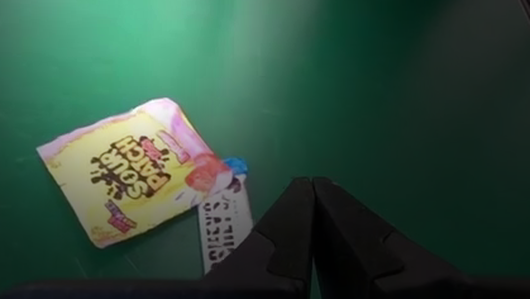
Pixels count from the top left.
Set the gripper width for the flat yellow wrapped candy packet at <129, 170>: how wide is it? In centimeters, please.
7.7
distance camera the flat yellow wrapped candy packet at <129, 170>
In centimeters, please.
21.8
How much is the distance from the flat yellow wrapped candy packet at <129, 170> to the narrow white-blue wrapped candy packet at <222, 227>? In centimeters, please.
5.8
